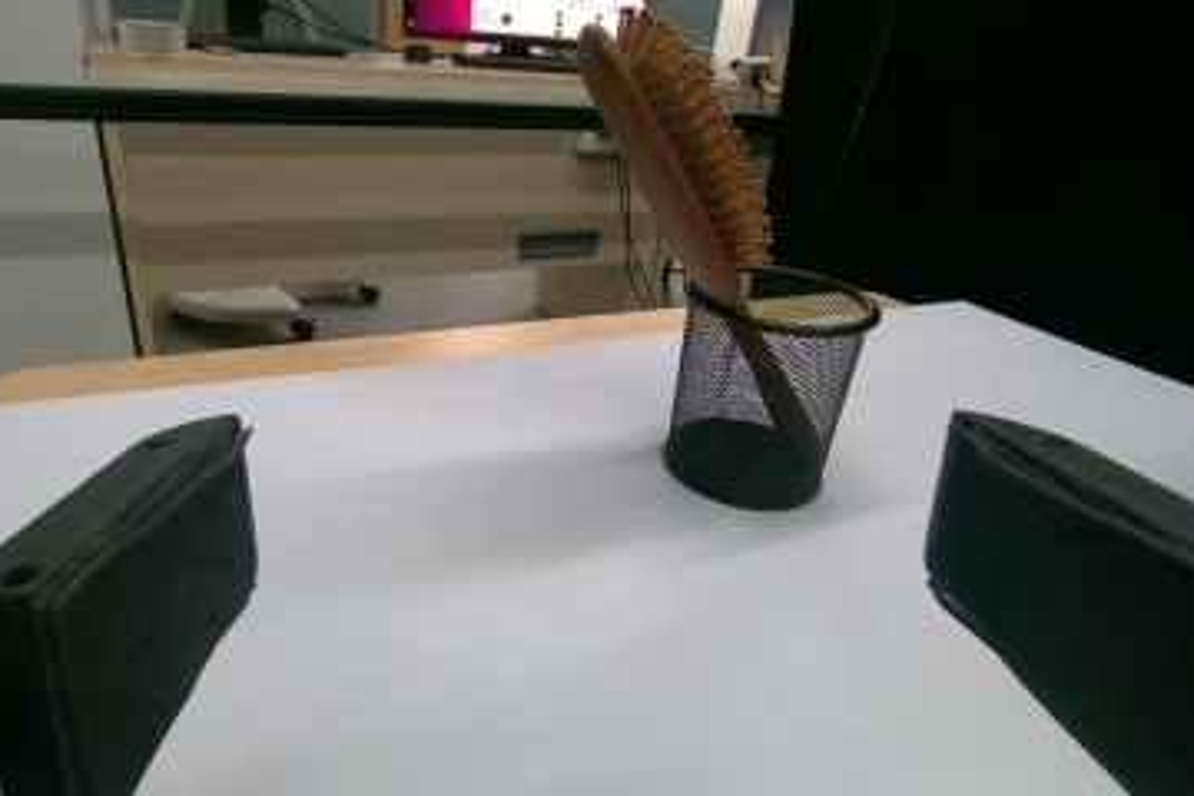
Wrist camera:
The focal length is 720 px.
With respect to the picture, does the cup at pixel (771, 346) head down or up to reach the wooden hairbrush at pixel (648, 84)? up
Is a finger opening of 1.5 inches too small for the cup at pixel (771, 346)? yes
